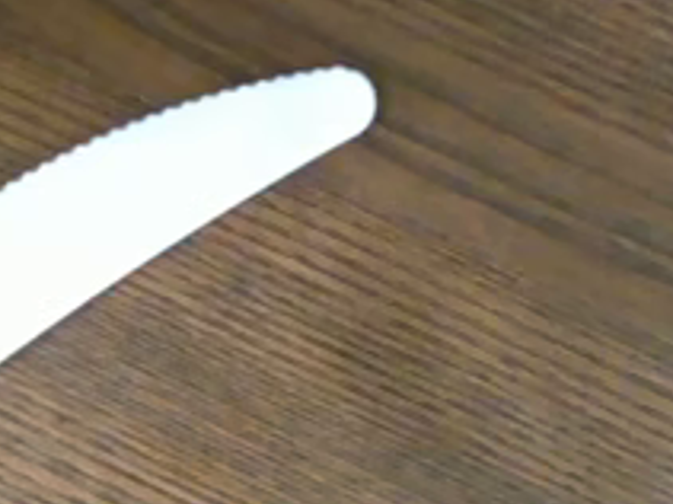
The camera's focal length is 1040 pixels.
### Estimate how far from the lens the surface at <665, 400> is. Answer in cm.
Maybe 16.2 cm.

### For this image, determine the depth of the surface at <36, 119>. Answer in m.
That's 0.162 m.

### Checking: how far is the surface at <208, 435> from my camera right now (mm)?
It's roughly 160 mm from the lens.

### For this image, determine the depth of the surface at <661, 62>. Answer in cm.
It's 16.6 cm away.

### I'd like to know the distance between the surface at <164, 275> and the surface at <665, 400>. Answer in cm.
Around 8.0 cm, point to point.

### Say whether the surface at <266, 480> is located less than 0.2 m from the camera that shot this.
yep

